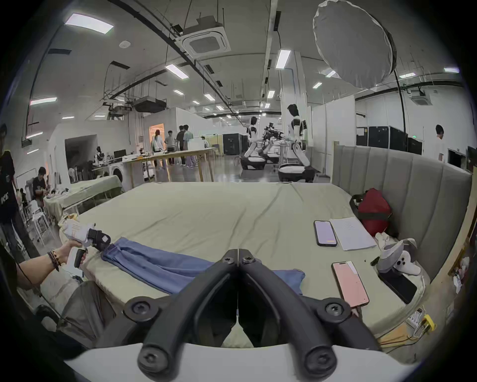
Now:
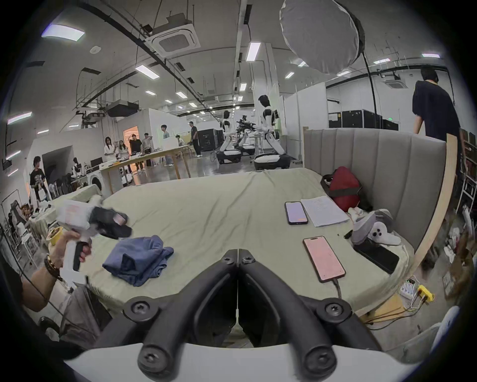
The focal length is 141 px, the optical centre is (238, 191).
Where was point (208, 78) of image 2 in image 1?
[236, 82]
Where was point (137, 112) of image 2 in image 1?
[164, 110]
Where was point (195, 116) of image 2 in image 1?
[221, 119]
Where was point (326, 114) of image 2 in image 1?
[354, 128]
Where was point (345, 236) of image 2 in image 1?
[371, 263]
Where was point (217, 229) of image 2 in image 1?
[244, 242]
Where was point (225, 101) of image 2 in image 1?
[253, 106]
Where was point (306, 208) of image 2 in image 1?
[335, 229]
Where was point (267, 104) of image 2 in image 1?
[296, 113]
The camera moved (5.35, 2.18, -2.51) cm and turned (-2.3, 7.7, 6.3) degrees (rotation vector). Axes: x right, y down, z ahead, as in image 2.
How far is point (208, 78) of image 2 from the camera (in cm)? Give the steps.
Match in image 1: (236, 82)
Lens distortion: too large to triangulate
Depth ≈ 672.1 cm
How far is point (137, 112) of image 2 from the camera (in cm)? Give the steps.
Match in image 1: (164, 110)
Lens distortion: too large to triangulate
Depth ≈ 528.1 cm
